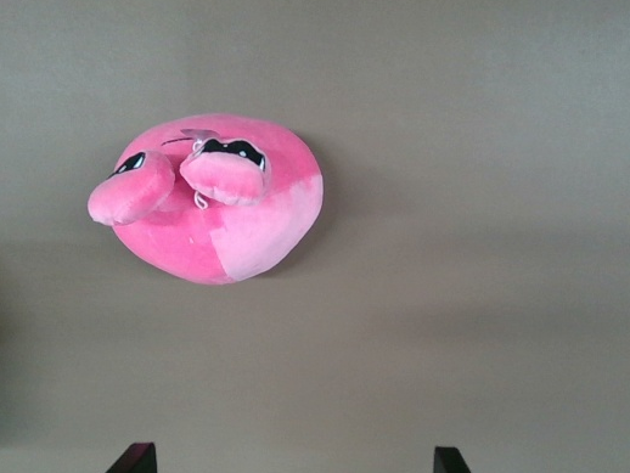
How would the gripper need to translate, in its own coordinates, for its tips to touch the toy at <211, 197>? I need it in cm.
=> 6.6 centimeters left, 10.0 centimeters up and 15.6 centimeters forward
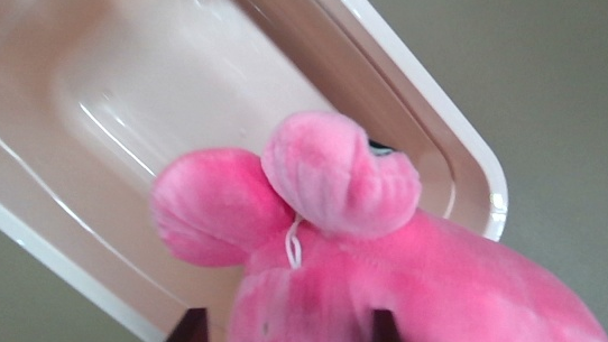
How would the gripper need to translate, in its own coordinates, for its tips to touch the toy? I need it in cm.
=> 1.4 centimeters right, 3.4 centimeters up and 1.3 centimeters forward
